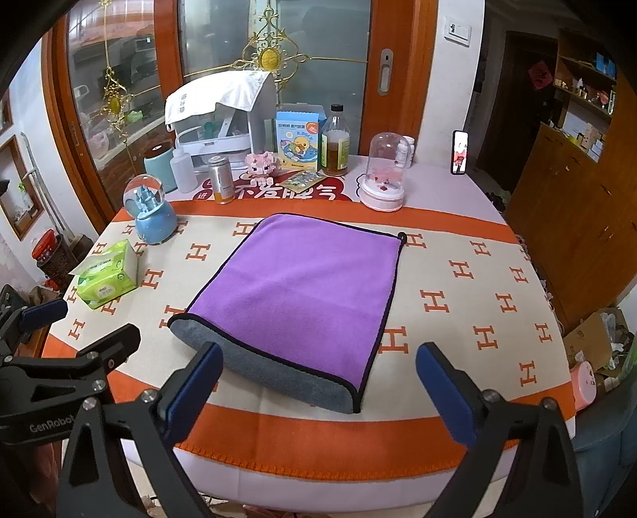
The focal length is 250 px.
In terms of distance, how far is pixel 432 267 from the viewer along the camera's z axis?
0.43m

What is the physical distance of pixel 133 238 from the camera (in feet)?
1.55

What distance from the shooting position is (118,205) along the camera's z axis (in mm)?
983

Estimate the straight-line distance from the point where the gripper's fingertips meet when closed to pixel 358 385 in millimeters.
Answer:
203

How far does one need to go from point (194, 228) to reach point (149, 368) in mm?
319

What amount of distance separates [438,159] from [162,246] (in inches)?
34.98

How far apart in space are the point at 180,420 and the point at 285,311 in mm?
292

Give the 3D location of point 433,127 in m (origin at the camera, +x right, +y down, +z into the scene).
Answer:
(0.382, -0.488, 0.642)

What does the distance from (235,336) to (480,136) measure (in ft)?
11.25

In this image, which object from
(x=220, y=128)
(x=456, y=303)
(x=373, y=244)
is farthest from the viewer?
(x=220, y=128)

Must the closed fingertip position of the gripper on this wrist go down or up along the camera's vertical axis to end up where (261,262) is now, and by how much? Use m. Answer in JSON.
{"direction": "up", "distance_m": 0.056}

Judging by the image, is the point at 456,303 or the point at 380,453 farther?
the point at 456,303

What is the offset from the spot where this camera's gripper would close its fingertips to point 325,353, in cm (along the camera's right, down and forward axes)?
(0.7, 7.3, 19.3)

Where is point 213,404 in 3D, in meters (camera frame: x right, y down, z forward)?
(-0.141, 0.174, 0.269)

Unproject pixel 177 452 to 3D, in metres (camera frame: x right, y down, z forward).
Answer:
(-0.188, 0.237, 0.216)

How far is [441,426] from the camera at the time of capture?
0.25 metres

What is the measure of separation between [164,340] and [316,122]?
58.8 cm

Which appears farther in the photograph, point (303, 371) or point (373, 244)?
point (373, 244)

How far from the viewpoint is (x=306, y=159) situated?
630mm

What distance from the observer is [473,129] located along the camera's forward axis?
2237 millimetres

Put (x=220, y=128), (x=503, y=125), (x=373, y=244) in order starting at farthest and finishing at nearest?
(x=503, y=125)
(x=220, y=128)
(x=373, y=244)

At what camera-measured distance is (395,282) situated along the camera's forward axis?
40.1 cm

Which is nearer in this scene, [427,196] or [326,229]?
[326,229]

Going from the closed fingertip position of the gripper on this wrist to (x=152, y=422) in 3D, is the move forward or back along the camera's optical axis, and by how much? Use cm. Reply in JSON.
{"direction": "back", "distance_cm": 7.4}

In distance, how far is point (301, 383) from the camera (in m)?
0.28

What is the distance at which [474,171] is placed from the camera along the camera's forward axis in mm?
2480

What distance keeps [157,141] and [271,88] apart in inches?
54.01
